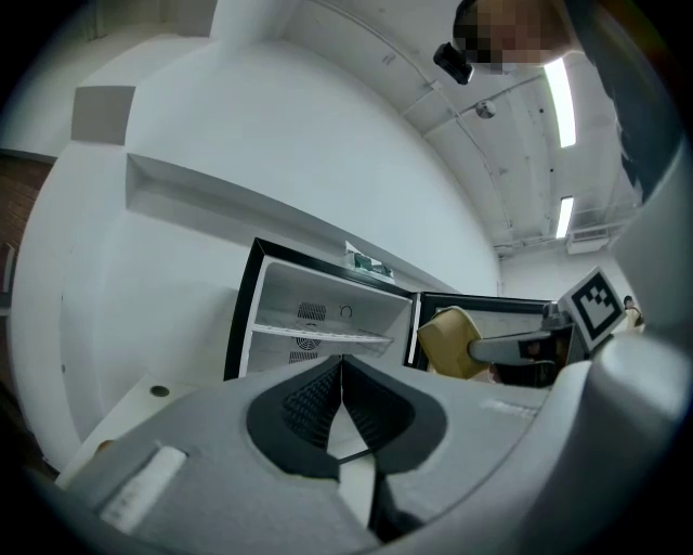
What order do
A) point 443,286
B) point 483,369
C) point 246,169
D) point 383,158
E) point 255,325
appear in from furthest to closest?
point 443,286, point 383,158, point 246,169, point 255,325, point 483,369

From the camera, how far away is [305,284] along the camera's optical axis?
0.389 meters

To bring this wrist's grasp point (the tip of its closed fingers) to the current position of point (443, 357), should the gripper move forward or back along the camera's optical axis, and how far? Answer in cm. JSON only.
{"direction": "forward", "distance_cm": 8.4}

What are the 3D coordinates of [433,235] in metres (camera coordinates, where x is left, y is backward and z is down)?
(-0.643, -1.071, -0.292)

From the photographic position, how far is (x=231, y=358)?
193 mm

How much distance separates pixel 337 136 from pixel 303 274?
78.9cm

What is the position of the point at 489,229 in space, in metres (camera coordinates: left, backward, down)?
(-2.837, -2.493, -0.917)

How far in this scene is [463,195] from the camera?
1.797m

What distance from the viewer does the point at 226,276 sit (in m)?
0.519

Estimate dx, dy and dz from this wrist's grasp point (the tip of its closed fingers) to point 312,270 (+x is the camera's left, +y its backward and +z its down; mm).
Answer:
(62, -166, -63)

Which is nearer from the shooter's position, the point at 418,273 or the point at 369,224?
the point at 369,224

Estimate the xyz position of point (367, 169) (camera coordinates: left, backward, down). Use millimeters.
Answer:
(-121, -751, -551)

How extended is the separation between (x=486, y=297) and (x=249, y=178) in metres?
0.759

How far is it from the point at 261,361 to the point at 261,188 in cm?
53.1

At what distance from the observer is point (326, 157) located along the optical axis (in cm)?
61.4

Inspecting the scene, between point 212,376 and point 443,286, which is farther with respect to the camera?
point 443,286

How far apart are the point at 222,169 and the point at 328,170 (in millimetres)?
405

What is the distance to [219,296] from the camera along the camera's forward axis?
0.499 meters

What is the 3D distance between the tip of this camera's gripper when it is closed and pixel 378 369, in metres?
0.027

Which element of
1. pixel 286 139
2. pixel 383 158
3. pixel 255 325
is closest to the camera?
pixel 255 325

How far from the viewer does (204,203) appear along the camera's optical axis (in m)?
0.478

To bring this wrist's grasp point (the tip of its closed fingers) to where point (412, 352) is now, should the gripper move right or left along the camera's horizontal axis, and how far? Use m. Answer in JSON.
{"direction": "right", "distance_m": 0.163}

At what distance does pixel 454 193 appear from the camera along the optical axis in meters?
1.543

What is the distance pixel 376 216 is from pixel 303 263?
590mm

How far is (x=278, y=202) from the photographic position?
503 mm

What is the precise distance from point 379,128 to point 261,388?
1381mm

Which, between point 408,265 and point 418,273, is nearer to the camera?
point 408,265
